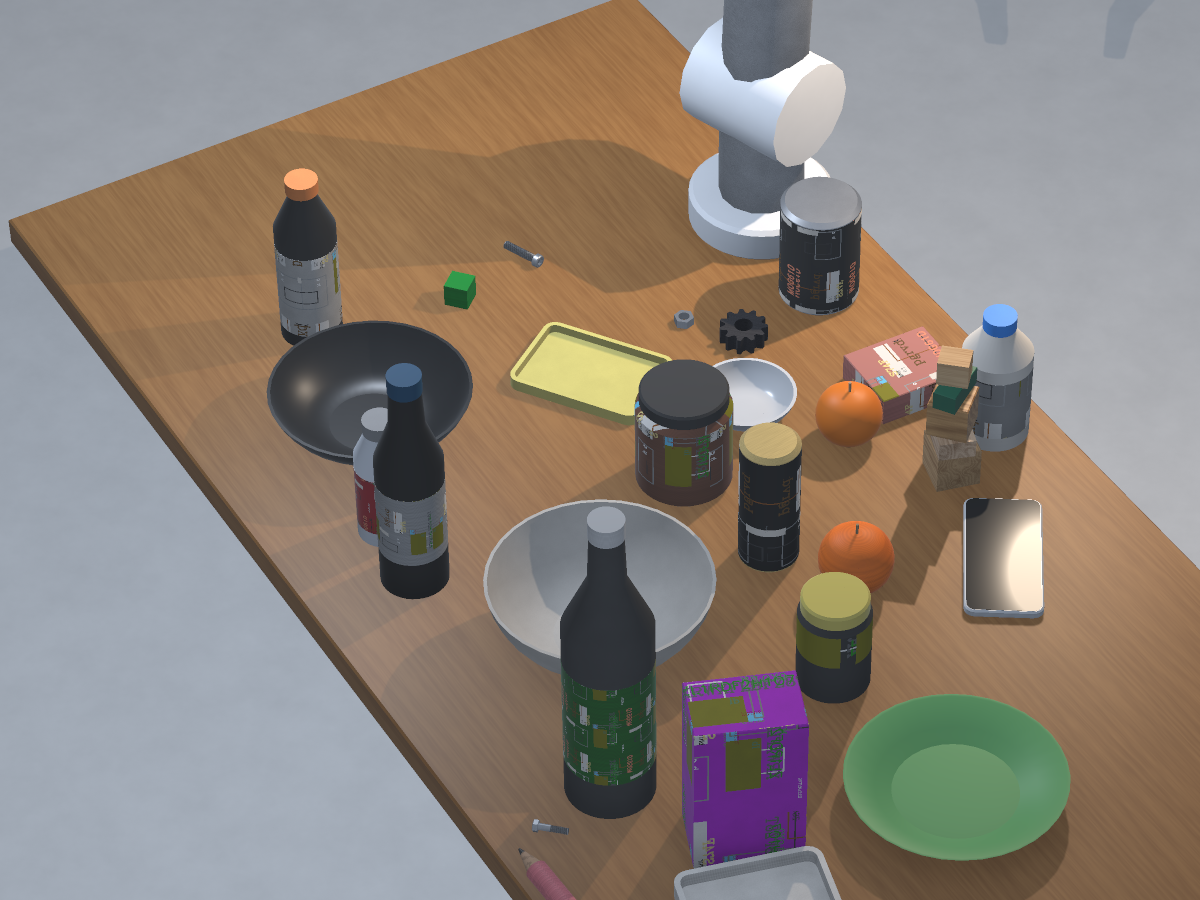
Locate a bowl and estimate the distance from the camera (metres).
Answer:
[557,568], 3.805 metres

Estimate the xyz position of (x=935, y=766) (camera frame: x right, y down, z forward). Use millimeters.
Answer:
(276, 260, 3653)

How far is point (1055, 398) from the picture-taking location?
196.70 inches

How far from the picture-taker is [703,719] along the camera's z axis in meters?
3.488

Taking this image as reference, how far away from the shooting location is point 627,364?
4023 millimetres

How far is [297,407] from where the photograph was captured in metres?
3.967

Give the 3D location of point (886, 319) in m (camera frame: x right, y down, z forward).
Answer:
(0.262, -0.119, 4.069)

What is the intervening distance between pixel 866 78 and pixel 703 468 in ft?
5.435

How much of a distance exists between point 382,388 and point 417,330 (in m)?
0.061

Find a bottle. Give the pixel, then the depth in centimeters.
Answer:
[410, 493], 372.5 centimeters

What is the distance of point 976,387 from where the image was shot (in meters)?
3.858

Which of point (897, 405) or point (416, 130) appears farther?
point (416, 130)

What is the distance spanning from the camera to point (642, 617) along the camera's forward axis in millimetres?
3500

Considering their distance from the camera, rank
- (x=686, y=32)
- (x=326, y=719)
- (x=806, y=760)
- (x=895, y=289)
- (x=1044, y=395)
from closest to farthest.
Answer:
(x=806, y=760)
(x=895, y=289)
(x=326, y=719)
(x=1044, y=395)
(x=686, y=32)

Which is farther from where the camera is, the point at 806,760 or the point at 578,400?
the point at 578,400

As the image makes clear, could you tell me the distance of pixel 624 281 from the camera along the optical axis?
13.492 ft

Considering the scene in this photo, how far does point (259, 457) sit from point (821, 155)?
5.021ft

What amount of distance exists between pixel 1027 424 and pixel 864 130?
4.789ft

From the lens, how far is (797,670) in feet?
12.171
